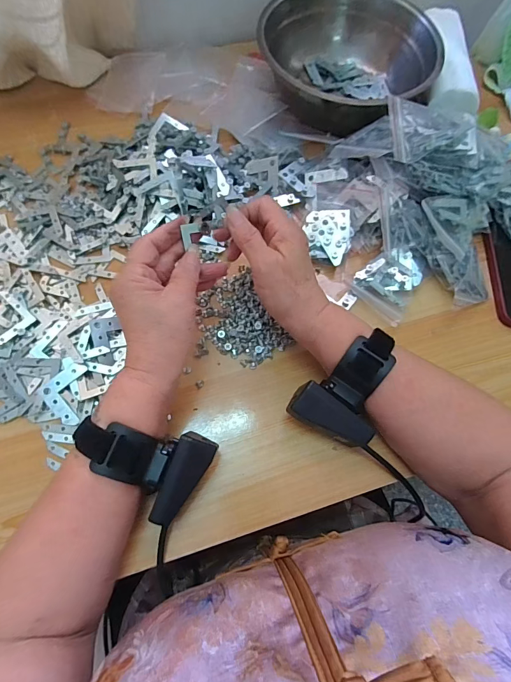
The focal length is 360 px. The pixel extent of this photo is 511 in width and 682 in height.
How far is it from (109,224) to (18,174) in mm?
136

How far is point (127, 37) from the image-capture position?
1.667 feet

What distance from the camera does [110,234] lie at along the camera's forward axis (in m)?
0.399

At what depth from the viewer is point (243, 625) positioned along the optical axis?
173mm

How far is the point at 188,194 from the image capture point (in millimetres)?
396

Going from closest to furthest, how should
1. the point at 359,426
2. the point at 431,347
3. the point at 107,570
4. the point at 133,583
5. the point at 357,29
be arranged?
the point at 107,570 < the point at 359,426 < the point at 431,347 < the point at 133,583 < the point at 357,29

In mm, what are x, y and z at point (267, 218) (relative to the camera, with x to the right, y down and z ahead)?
(10, -97, 307)

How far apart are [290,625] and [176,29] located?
703 mm

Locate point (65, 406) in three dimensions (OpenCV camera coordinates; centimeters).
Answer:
(-17.0, 6.0, 31.8)

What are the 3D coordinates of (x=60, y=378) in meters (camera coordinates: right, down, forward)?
(-0.177, 0.036, 0.324)

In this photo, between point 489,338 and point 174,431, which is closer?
point 174,431

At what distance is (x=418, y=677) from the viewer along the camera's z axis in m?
0.135

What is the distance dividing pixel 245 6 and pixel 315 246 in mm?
382

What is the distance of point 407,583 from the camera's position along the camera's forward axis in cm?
17.3

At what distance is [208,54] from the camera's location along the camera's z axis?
531 millimetres

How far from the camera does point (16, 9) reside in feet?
1.228

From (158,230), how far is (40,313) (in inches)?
6.45

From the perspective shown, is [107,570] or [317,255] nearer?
[107,570]

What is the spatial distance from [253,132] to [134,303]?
29.5cm

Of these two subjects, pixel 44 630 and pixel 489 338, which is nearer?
pixel 44 630

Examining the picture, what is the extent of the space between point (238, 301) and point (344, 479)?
0.197 metres

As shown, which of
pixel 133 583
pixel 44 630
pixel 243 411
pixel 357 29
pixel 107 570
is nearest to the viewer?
pixel 44 630

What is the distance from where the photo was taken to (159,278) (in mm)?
293
